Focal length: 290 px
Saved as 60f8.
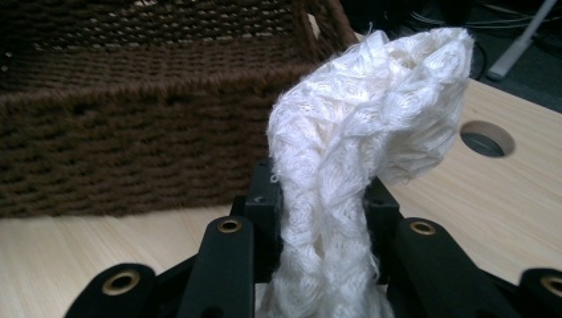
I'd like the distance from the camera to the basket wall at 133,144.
Around 18.1 cm.

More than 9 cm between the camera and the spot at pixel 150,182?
Yep.

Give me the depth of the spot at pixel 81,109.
Around 15.7 cm.

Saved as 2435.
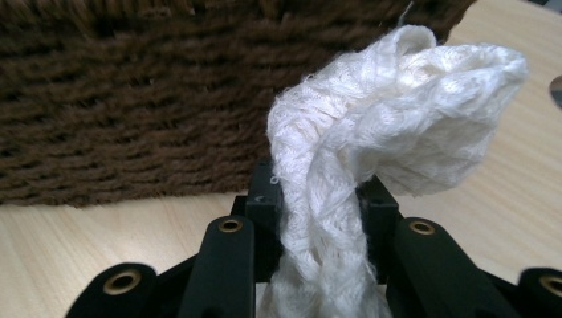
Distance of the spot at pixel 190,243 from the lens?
Around 16.4 cm.

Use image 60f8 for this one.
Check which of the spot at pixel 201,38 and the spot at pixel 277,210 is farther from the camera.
The spot at pixel 201,38.

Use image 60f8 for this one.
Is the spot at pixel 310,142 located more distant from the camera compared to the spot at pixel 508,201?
Nope.

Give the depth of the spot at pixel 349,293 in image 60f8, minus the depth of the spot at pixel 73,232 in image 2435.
-10.3 cm.

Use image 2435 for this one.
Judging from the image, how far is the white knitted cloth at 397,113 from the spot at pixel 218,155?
Around 9.4 cm.

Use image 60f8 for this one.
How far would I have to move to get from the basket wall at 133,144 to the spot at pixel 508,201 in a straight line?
Around 29.2 cm.

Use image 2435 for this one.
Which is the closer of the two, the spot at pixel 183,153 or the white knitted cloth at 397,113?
The white knitted cloth at 397,113.

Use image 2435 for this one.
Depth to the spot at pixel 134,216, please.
Around 17.4 cm.

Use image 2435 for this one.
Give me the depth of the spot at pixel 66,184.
Around 15.6 cm.

